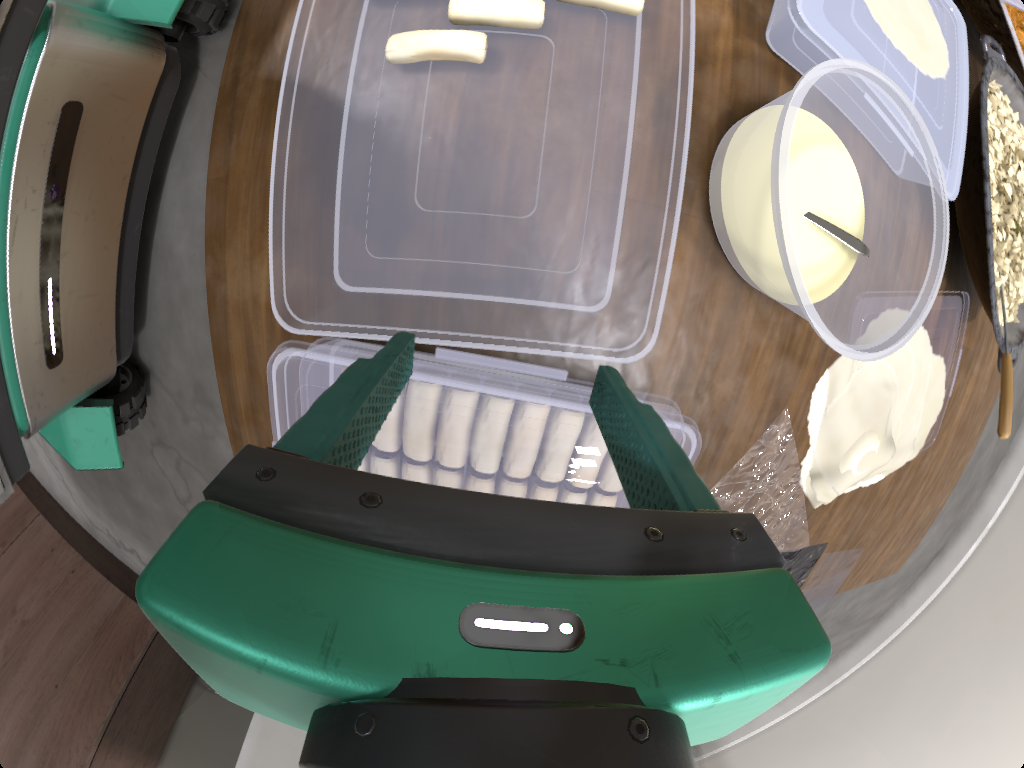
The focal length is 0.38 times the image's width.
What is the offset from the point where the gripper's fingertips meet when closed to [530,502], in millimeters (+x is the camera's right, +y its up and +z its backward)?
(8, -33, 130)

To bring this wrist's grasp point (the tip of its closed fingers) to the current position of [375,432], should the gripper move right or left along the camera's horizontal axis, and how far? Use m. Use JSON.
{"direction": "left", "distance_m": 0.051}

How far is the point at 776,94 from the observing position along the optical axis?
22.1 cm

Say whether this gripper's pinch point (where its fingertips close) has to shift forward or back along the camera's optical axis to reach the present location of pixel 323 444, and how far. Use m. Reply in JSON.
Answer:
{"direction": "back", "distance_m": 0.110}

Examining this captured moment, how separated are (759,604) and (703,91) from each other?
0.36 m

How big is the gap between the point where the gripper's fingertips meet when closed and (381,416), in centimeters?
7.8

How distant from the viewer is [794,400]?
0.35m

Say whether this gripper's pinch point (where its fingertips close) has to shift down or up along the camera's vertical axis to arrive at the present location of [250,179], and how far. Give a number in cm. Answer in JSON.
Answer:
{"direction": "up", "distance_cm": 17.6}

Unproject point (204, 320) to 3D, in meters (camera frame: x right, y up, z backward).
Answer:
(-0.322, 0.067, -0.309)

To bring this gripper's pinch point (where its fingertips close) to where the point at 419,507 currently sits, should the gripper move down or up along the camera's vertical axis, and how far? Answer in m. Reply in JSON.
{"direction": "down", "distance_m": 0.032}

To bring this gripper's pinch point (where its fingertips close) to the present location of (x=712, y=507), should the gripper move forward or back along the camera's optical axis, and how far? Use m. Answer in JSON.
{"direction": "back", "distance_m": 0.107}

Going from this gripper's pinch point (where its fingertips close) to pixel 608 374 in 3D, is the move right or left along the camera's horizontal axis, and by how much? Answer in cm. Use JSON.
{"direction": "right", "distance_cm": 5.4}

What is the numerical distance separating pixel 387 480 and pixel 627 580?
0.05 meters

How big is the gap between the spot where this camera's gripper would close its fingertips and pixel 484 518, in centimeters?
14.1

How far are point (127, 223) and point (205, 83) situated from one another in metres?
0.16

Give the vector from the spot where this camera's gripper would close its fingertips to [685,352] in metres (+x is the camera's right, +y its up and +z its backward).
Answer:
(0.162, 0.021, -0.117)

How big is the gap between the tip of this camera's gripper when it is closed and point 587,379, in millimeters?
146

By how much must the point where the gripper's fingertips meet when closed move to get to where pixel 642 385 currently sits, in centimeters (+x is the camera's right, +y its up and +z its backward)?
(12.3, -1.0, -13.0)

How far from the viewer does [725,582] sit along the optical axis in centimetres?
6.1

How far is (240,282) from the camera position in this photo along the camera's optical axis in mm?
295
